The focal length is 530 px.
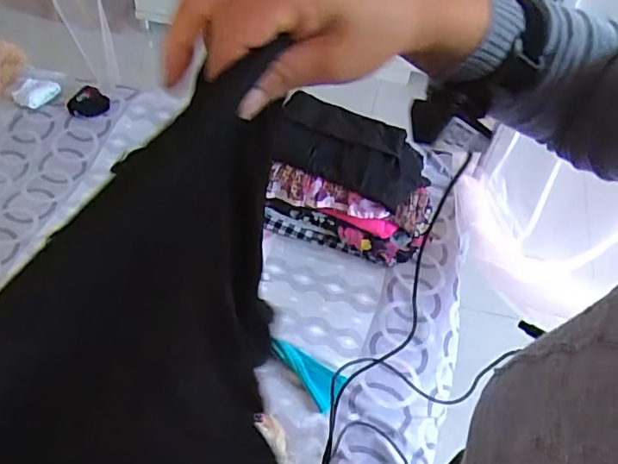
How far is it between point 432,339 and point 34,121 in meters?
1.038

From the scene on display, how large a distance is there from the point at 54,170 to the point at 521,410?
1.181 metres

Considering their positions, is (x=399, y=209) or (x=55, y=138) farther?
(x=55, y=138)

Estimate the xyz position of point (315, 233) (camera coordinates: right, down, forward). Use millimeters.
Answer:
(14, 3, 1046)

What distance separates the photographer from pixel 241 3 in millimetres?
245

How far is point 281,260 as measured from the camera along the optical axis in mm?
1029

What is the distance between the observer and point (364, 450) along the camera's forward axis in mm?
819

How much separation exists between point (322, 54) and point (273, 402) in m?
0.687

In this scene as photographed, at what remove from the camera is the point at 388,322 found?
37.37 inches

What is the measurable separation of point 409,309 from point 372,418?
8.59 inches

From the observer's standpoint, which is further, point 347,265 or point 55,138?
point 55,138

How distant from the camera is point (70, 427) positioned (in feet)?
1.610

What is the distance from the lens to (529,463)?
0.649 feet

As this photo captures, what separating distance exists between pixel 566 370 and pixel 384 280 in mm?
791

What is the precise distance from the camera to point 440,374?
911mm

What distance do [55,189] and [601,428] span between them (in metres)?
1.157

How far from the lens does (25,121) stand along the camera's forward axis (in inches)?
50.18

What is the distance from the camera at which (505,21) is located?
0.310 metres

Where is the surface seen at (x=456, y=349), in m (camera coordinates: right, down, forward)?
(0.265, 0.212, 0.958)

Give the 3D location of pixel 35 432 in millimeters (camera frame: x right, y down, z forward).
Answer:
(-248, 182, 483)

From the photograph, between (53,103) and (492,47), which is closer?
(492,47)

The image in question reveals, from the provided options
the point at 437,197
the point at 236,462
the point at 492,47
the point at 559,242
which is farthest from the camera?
the point at 437,197

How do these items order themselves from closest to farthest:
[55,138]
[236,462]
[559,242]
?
[236,462], [559,242], [55,138]
